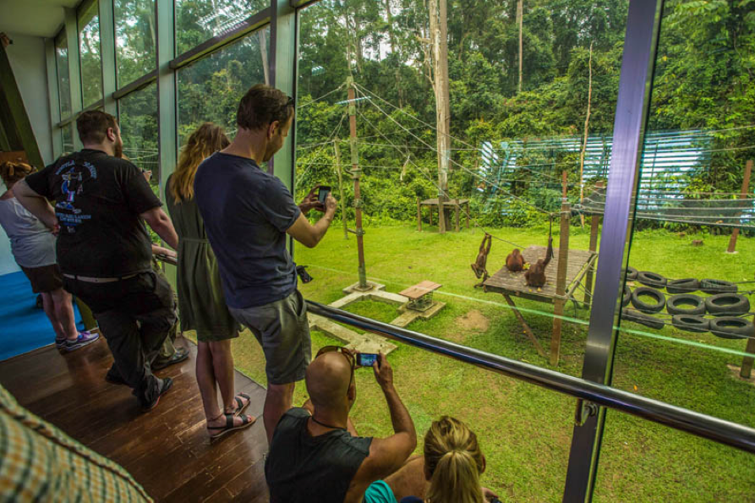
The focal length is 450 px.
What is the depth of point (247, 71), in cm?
329.3
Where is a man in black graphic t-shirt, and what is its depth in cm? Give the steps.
Location: (109, 248)
Opposite edges: (79, 116), (155, 405)
Apparent size = sqrt((155 - 79)^2 + (405 - 116)^2) = 299 px
Real size ≈ 163.2 cm
Depth = focal length * real size / apparent size = 450 * 163.2 / 299 = 245.6 cm
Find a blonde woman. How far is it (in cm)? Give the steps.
Location: (204, 287)
Opposite edges: (188, 138), (221, 434)
Apparent size = sqrt((221 - 188)^2 + (434 - 138)^2) = 298 px
Real size ≈ 153.9 cm
Depth = focal length * real size / apparent size = 450 * 153.9 / 298 = 232.4 cm
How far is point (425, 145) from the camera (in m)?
2.598
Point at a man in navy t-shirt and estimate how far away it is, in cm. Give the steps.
Location: (260, 239)
Opposite edges: (245, 95), (270, 437)
Apparent size = sqrt((270 - 245)^2 + (437 - 95)^2) = 343 px
Real size ≈ 140.8 cm
Depth = focal length * real size / apparent size = 450 * 140.8 / 343 = 184.7 cm
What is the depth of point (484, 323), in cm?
267.8
